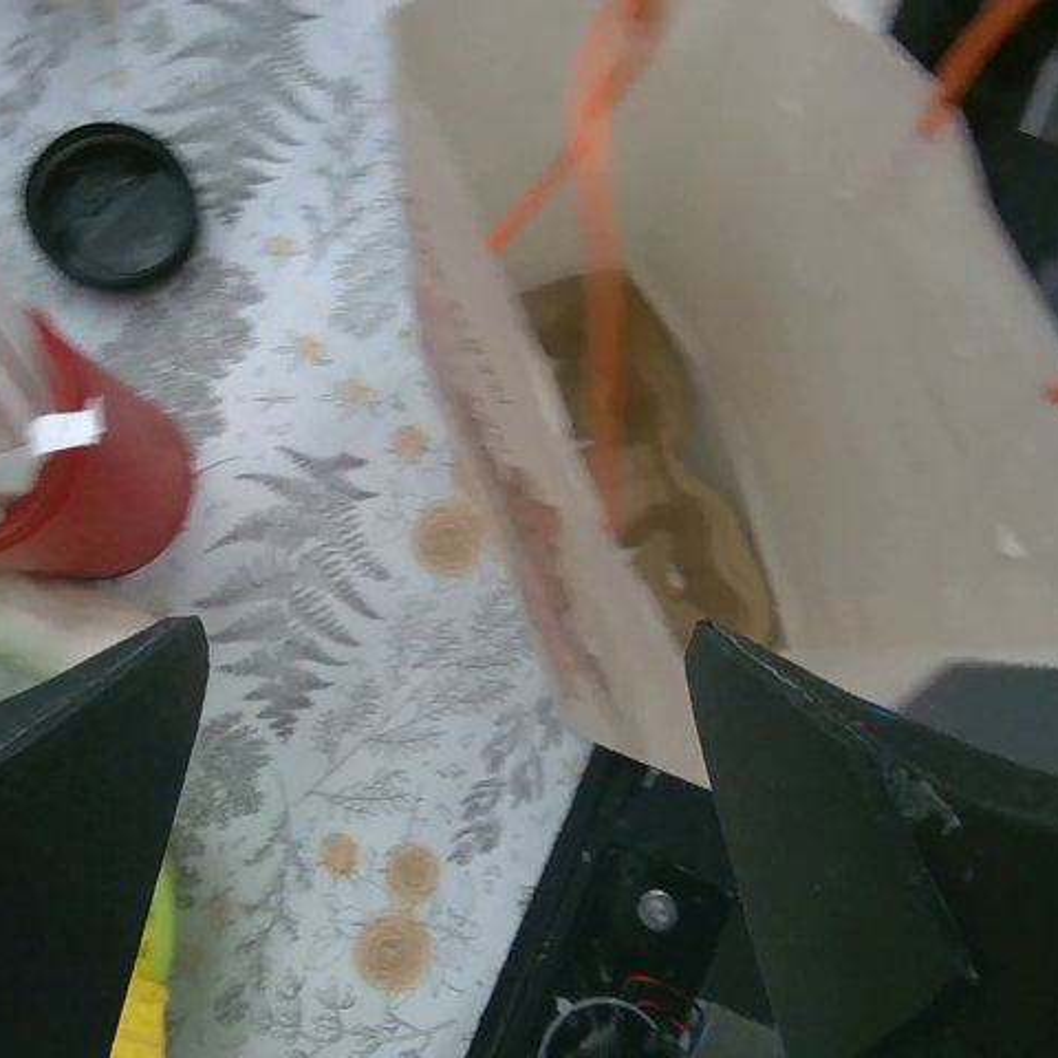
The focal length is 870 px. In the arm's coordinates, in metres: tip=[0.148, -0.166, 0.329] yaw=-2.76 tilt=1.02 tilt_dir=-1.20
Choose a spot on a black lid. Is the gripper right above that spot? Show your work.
Black lid: pixel (111, 203)
Going straight down, the gripper lands at: (442, 656)
Offset right in the picture ≈ -0.184 m
Offset up in the picture ≈ 0.244 m
Picture right, in the arm's axes = (cos(yaw), sin(yaw)) = (cos(-2.76), sin(-2.76)) = (-0.928, -0.372)
Picture up, in the arm's axes = (-sin(yaw), cos(yaw)) = (0.372, -0.928)
Move = offset right · picture right + offset up · picture up = -0.184 · (-0.928, -0.372) + 0.244 · (0.372, -0.928) = (0.262, -0.158) m
New position = tip + move = (0.148, -0.166) + (0.262, -0.158) = (0.410, -0.324) m
Length of the move = √(0.262² + (-0.158)²) = 0.306 m
Lined up (within 0.02 m)? 0.306 ≥ 0.02, so no
